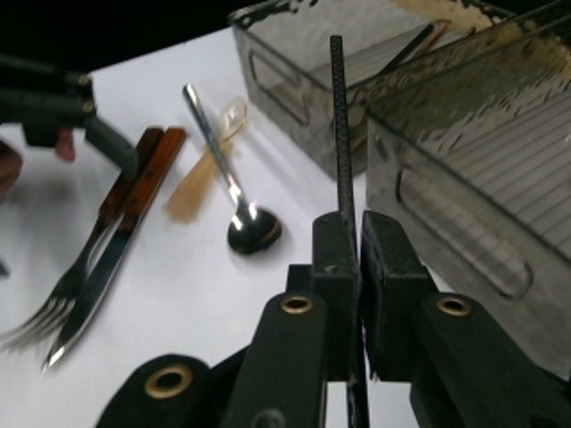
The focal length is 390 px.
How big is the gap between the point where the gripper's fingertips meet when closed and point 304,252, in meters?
0.137

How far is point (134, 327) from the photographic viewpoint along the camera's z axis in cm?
23.1

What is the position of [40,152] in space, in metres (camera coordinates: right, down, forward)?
(-0.218, -0.055, 0.360)

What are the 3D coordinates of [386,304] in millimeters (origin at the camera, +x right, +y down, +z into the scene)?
(19, 17, 71)

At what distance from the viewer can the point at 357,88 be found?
22.7 cm

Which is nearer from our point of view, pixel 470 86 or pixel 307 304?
pixel 307 304

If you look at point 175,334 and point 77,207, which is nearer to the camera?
point 175,334

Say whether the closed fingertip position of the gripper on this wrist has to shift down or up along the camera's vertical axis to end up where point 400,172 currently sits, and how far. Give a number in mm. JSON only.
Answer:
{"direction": "up", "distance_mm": 29}

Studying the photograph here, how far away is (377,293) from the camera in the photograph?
0.074 m

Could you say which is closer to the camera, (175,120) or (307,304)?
(307,304)

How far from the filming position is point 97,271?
0.254m

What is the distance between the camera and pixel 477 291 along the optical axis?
19.2 centimetres

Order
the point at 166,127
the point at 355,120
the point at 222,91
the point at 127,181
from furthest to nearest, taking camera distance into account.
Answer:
the point at 222,91, the point at 166,127, the point at 127,181, the point at 355,120

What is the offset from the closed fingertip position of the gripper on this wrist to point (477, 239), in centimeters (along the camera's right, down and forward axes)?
(7.9, 0.6, 7.6)

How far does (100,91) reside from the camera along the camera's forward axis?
0.418 m

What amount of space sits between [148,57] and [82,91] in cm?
22.4

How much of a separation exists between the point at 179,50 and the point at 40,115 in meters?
0.255

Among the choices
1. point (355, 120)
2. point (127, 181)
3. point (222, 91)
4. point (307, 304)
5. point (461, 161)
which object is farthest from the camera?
point (222, 91)

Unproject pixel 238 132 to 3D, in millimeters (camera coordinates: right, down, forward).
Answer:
(-40, -70, 340)

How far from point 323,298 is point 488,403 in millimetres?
33

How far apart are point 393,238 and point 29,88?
256mm

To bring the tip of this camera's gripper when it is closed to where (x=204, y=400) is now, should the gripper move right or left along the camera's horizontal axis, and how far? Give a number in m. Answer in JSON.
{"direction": "left", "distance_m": 0.028}

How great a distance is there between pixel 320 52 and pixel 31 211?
286 millimetres

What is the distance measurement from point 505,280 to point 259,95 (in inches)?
9.69

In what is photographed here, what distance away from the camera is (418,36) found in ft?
1.307

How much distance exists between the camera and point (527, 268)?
0.504 feet

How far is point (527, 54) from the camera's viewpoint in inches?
10.15
